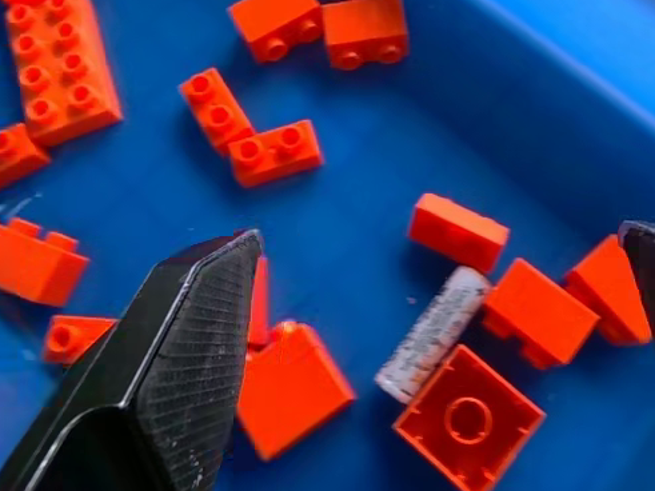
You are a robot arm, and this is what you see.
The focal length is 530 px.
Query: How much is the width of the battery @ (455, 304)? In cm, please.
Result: Around 1.3 cm across.
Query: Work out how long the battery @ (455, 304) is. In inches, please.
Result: That's around 1.7 in.
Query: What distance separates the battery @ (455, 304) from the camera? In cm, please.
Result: Around 15.9 cm.
